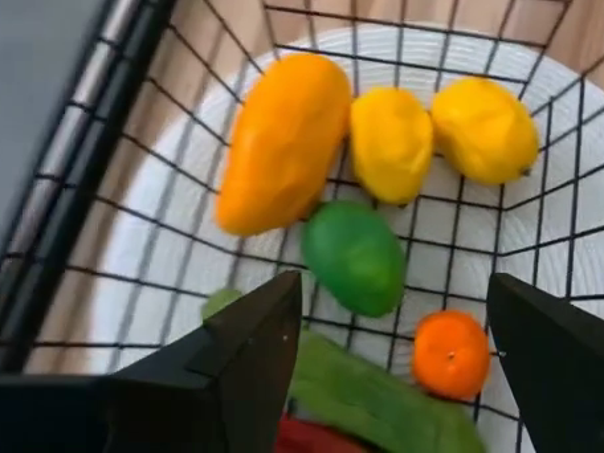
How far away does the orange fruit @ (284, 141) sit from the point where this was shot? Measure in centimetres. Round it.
From the lens, the orange fruit @ (284, 141) is about 23 centimetres away.
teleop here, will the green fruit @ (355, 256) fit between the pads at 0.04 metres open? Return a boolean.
false
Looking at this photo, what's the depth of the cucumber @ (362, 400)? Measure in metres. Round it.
The camera is separated from the cucumber @ (362, 400) by 0.21 metres.
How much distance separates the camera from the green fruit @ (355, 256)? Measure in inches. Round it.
The depth of the green fruit @ (355, 256) is 9 inches.
